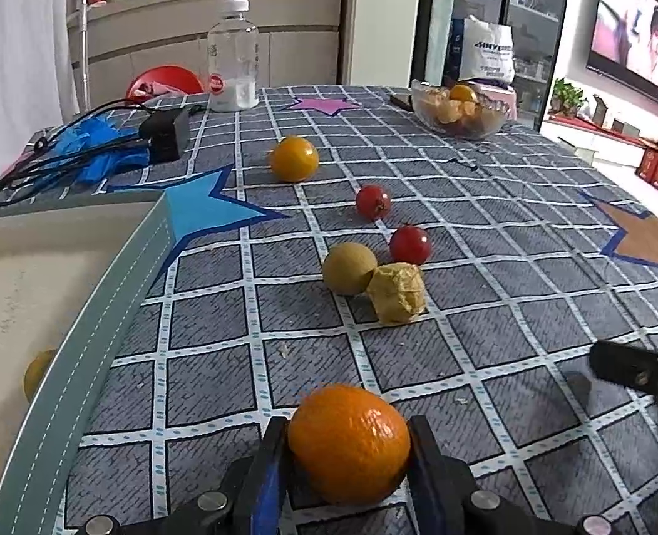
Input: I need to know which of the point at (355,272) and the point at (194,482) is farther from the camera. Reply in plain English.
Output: My answer is the point at (355,272).
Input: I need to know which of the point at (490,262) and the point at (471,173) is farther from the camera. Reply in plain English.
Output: My answer is the point at (471,173).
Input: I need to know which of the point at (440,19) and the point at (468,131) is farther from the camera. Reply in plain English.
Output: My answer is the point at (440,19).
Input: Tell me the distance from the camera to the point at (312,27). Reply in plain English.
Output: Roughly 137.8 centimeters from the viewpoint.
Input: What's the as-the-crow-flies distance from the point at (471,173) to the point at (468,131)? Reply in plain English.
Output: Roughly 11.8 centimeters in a straight line.
